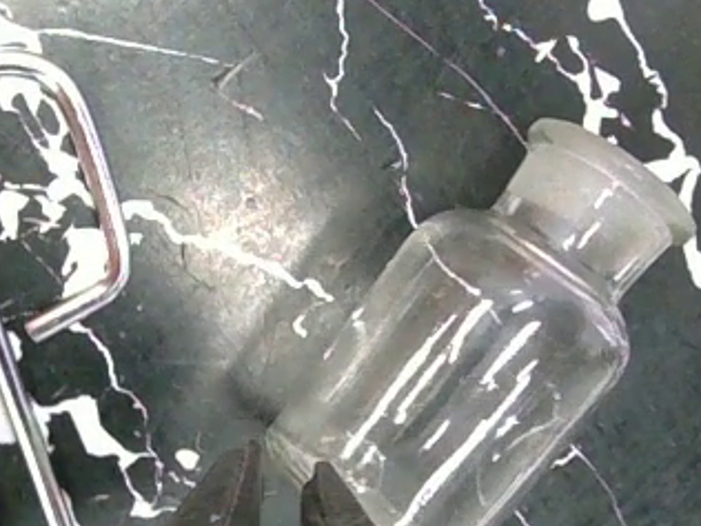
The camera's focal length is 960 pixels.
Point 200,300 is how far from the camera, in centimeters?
Around 18.4 centimeters.
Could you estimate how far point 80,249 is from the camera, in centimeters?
It's about 17.4 centimeters away.
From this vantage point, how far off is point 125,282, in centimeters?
Around 17.8 centimeters.
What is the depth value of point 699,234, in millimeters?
About 218 millimeters.
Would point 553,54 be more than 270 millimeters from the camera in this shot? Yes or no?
No
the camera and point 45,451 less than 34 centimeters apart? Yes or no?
Yes
